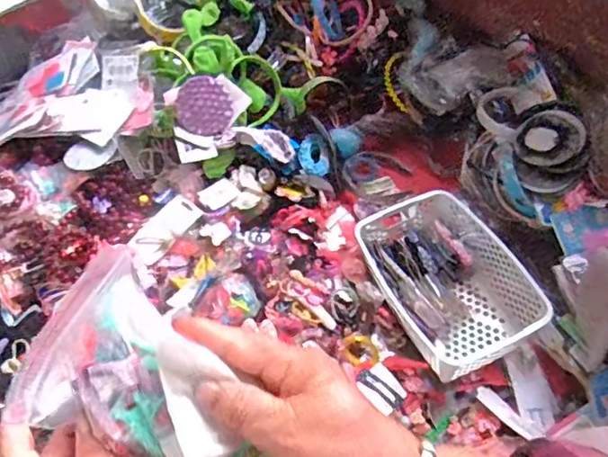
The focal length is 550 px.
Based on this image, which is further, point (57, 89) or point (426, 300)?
point (57, 89)

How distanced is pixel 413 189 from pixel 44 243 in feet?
2.266

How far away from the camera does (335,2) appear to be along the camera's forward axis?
1147 millimetres

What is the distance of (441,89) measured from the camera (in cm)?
105.5

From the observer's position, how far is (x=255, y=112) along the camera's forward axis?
101.8 centimetres

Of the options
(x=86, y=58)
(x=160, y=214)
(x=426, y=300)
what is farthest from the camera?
(x=86, y=58)

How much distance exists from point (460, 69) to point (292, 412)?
0.918 metres

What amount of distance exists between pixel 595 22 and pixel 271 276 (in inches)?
31.04

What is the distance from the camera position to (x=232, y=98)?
0.960 m

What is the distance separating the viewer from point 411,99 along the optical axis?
3.734 ft

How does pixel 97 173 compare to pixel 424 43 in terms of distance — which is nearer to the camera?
pixel 97 173

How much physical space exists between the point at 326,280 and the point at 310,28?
20.97 inches

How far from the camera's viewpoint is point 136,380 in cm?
28.5

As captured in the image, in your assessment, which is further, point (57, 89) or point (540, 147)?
point (57, 89)

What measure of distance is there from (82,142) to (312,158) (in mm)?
419

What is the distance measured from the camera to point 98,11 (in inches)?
44.50

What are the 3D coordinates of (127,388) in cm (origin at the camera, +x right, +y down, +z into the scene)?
(-9.2, 8.3, 28.3)

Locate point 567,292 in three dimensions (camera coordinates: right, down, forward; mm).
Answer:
(403, 98, 833)

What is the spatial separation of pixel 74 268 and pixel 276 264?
1.093ft

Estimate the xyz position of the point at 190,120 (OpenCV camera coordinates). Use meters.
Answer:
(-0.197, -0.188, 0.948)

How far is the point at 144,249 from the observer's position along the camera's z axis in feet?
3.042

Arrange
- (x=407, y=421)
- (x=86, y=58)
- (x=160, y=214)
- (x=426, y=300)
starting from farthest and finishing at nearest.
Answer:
(x=86, y=58) → (x=160, y=214) → (x=426, y=300) → (x=407, y=421)

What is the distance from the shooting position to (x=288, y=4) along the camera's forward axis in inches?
42.80
